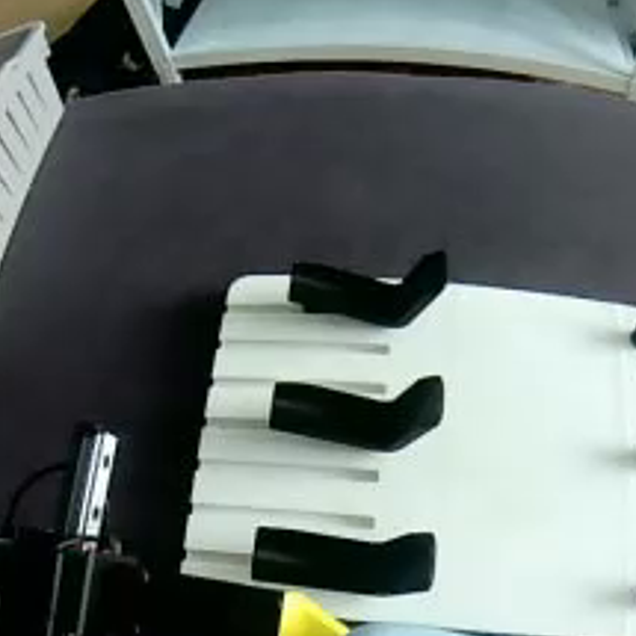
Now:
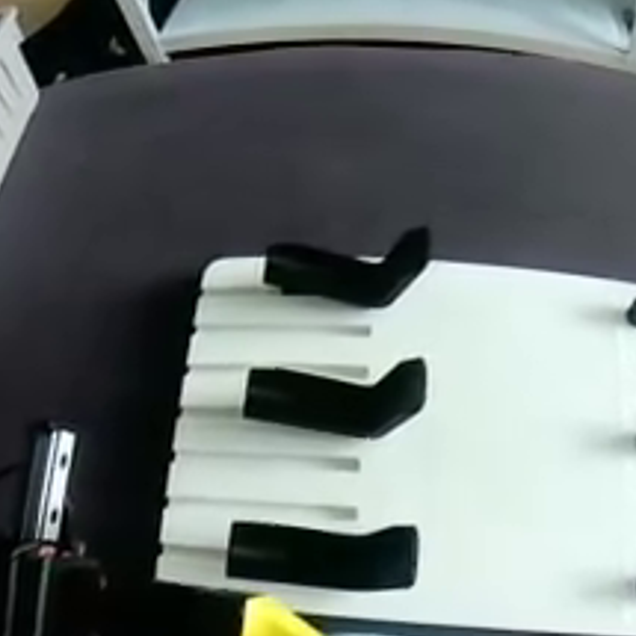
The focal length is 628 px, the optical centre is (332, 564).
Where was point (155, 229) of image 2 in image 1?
[180, 245]
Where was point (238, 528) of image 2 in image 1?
[262, 533]
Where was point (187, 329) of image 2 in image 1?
[213, 343]
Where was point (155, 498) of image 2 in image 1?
[180, 504]
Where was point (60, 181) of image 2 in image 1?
[86, 196]
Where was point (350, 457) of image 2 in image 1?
[369, 468]
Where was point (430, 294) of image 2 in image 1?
[446, 315]
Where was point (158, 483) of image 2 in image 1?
[183, 490]
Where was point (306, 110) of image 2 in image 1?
[326, 135]
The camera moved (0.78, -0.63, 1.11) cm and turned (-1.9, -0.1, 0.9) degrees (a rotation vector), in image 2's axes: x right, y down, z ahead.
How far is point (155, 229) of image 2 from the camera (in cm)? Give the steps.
Same point in image 1: (180, 245)
Lens distortion: too large to triangulate
Estimated depth ≈ 28.3 cm
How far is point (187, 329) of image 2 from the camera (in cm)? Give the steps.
Same point in image 1: (213, 343)
Lens distortion: too large to triangulate
Estimated depth ≈ 27.2 cm
